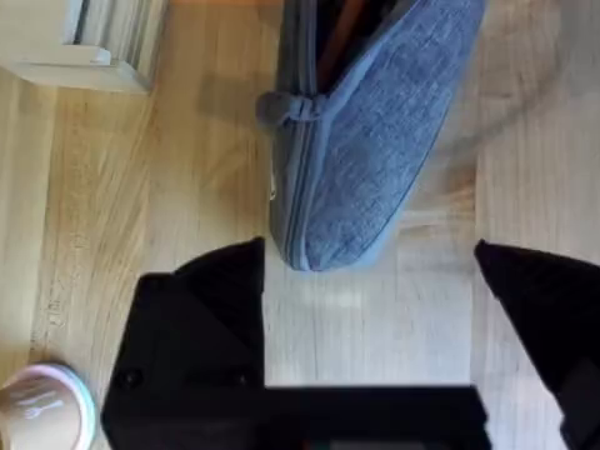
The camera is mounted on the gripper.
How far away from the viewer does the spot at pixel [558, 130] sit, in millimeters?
Maybe 293 millimeters.
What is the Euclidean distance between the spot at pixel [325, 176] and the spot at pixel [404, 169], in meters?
0.060 meters
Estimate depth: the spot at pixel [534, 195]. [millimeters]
Close to 291 millimeters.
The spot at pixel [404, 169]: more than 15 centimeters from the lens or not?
yes
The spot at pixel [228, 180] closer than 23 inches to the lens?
yes
